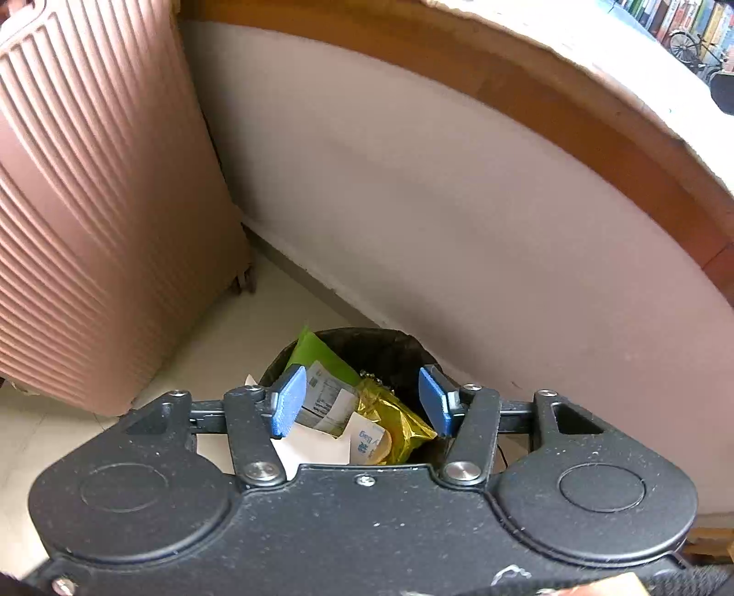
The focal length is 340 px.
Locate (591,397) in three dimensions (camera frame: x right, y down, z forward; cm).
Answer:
(35.1, 16.9, 42.9)

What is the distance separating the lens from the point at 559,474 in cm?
5.2

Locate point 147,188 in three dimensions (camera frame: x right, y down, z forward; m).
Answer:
(-0.301, -0.140, 0.389)

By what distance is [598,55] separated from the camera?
0.391 ft

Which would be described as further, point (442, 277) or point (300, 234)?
point (300, 234)

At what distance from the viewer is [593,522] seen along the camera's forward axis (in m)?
0.037

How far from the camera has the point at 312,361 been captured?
1.520 ft

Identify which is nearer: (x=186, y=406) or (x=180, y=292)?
(x=186, y=406)

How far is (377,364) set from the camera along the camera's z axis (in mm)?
556

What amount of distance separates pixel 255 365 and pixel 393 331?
1.142ft

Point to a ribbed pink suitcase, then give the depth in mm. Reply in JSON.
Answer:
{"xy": [91, 206], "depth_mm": 313}

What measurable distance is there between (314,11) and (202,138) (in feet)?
0.984

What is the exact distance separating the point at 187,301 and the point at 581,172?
0.653 m

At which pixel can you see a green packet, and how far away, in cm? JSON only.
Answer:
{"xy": [317, 350], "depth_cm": 46.9}

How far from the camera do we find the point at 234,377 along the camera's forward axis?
2.252 ft

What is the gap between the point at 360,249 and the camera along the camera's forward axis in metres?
0.543

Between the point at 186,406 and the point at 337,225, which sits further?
the point at 337,225

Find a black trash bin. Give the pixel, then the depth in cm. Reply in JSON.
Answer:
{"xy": [389, 348], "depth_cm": 53.4}

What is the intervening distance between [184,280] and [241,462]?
0.592 m

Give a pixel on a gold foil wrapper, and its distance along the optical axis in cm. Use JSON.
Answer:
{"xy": [393, 416], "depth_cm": 49.6}

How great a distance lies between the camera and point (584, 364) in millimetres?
390
